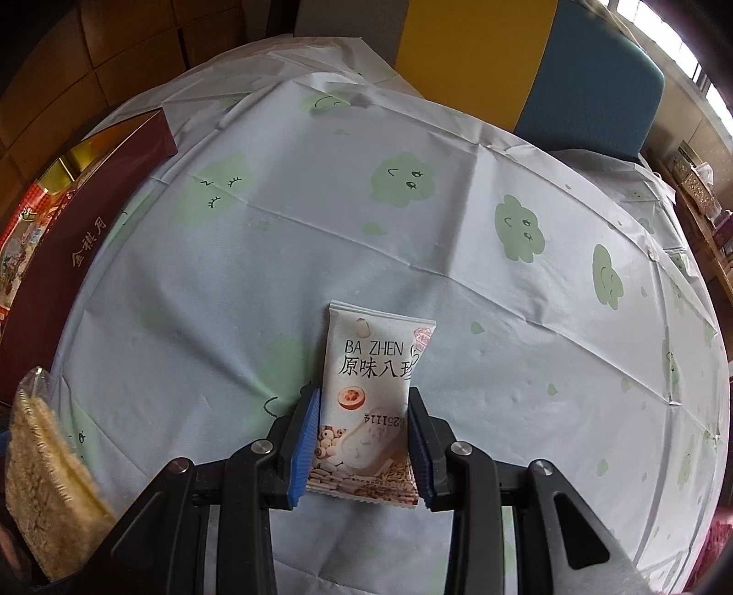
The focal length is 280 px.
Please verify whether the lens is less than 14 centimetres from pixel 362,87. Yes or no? No.
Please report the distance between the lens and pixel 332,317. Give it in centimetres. 13.1 centimetres from the camera.
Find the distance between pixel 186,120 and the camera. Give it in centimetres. 21.7 centimetres from the camera.
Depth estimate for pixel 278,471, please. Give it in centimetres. About 6.9 centimetres.
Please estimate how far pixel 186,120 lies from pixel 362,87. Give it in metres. Straight line: 0.208 metres.
